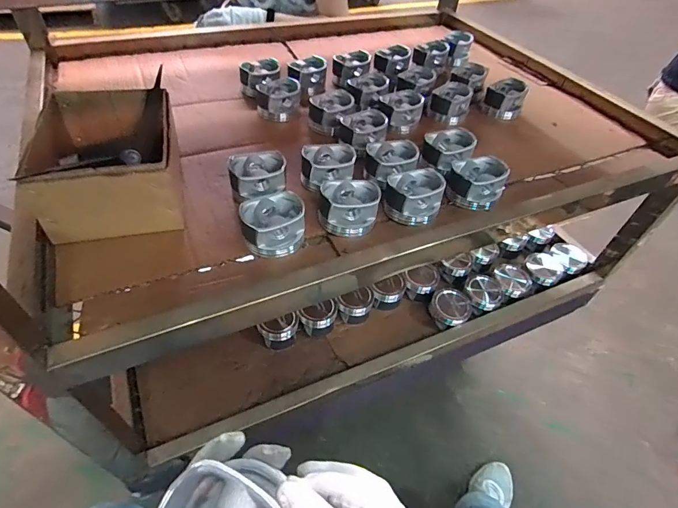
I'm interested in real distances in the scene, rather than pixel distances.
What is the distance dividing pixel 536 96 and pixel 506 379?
0.84 metres

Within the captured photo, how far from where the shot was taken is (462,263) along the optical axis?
33.28 inches

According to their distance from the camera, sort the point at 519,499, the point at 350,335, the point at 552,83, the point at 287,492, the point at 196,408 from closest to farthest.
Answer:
the point at 287,492, the point at 196,408, the point at 350,335, the point at 552,83, the point at 519,499

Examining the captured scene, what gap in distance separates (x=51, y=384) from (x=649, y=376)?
5.089 feet

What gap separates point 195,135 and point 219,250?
0.876 feet

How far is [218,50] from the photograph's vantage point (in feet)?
2.84

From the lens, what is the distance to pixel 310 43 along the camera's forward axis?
0.94 meters

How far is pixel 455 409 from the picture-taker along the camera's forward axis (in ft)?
3.76

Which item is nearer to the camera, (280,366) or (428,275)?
(280,366)

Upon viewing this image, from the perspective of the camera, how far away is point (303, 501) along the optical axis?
224mm

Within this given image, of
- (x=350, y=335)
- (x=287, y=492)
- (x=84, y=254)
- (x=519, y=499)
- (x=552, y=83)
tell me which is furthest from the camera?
(x=519, y=499)

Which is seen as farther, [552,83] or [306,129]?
[552,83]

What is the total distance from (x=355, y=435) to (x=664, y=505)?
84.6cm

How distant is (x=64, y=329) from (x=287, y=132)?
44.7 cm

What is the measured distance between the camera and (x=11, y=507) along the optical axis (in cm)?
92.3

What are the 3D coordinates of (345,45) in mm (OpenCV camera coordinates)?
(15, -508, 961)

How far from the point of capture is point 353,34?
0.97 meters

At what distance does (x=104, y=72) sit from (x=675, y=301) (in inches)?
70.54

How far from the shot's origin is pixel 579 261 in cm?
87.1

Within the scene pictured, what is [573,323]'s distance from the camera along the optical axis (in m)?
1.43

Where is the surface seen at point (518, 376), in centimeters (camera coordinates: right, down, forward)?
(55.0, 37.7, 122.8)

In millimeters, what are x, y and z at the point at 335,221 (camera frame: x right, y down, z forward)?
(-5, -41, 499)

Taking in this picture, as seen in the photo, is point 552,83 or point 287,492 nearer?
point 287,492
